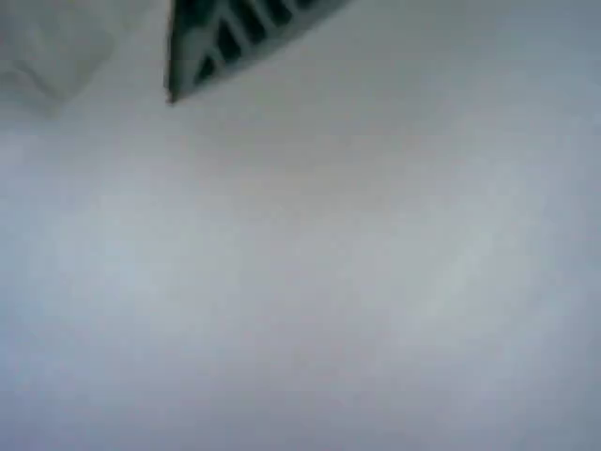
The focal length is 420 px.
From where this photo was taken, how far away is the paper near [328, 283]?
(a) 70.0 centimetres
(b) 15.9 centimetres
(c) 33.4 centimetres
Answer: b
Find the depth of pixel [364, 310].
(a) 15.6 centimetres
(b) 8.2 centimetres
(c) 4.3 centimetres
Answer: a
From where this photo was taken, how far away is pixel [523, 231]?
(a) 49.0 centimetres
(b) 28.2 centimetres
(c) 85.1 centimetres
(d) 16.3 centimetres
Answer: d
